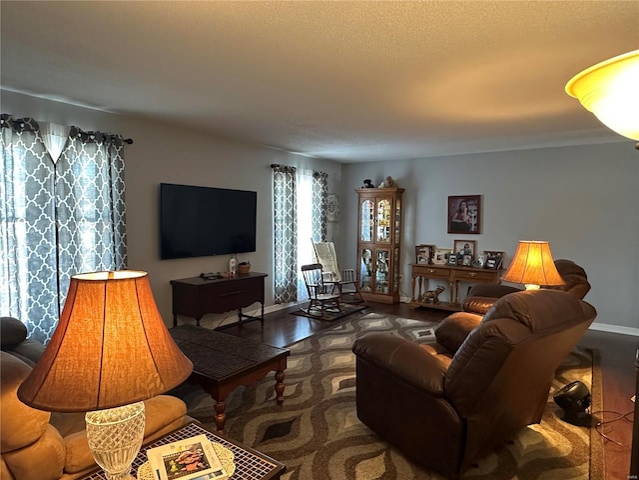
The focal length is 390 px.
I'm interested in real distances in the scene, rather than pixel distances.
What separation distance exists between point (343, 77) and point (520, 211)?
3.98m

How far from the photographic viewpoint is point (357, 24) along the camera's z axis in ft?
6.53

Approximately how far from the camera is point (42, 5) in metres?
1.84

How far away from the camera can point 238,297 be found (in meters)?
4.71

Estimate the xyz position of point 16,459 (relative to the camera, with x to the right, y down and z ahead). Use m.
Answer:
(-0.94, 0.68, 1.21)

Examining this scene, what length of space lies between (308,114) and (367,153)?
241 centimetres

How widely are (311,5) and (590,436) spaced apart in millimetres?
3050

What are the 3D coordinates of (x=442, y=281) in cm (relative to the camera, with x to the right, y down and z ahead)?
(196, 66, 619)

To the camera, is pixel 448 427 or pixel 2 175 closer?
pixel 448 427

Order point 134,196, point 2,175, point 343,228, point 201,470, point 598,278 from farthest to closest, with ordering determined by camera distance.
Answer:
point 343,228, point 598,278, point 134,196, point 2,175, point 201,470

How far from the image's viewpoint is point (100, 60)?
247 cm

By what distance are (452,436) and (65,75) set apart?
3.35m

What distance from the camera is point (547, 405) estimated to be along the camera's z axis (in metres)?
2.93

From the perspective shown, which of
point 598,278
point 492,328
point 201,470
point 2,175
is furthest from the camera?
point 598,278

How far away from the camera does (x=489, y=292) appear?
426 centimetres

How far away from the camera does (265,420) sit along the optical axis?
2676 millimetres

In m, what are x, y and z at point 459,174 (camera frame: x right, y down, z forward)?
(2.18, -1.02, 6.04)

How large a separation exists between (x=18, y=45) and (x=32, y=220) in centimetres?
154

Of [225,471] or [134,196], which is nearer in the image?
[225,471]

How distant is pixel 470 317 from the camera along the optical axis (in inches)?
101

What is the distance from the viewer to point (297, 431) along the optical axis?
8.36 feet

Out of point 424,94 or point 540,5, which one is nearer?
point 540,5

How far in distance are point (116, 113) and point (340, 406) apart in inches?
133
